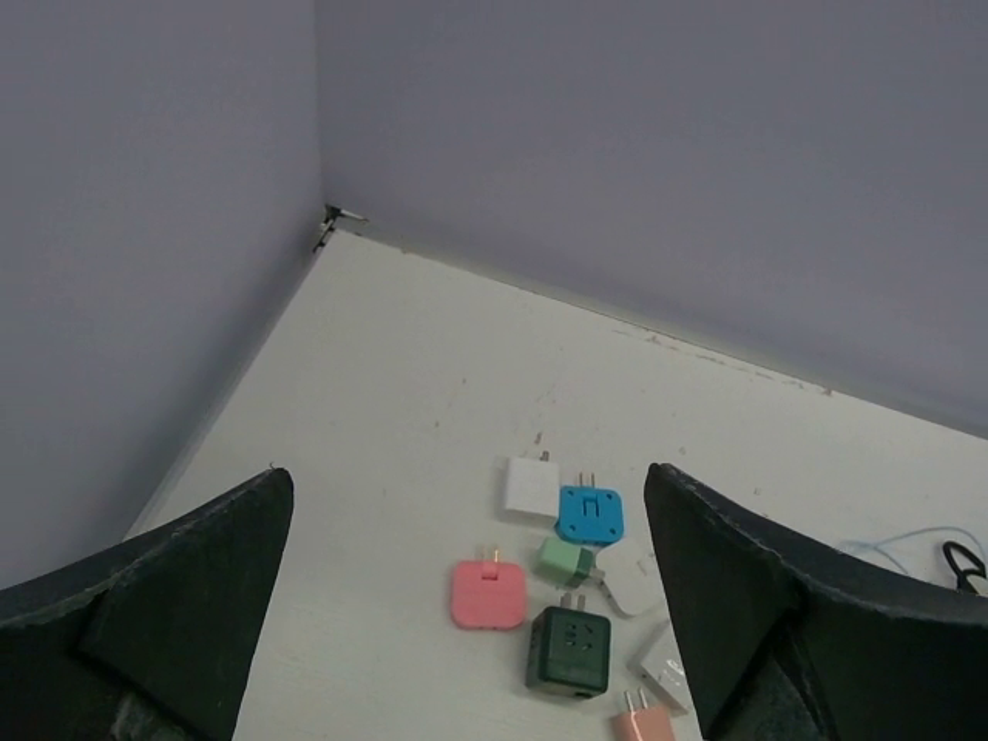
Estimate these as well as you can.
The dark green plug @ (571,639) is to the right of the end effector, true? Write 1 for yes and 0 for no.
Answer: 1
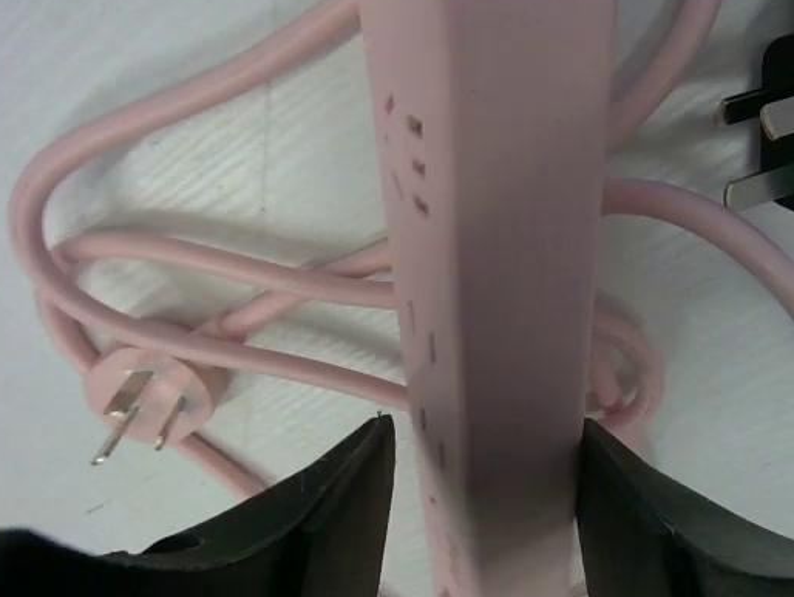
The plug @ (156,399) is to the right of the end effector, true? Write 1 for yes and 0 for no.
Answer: 0
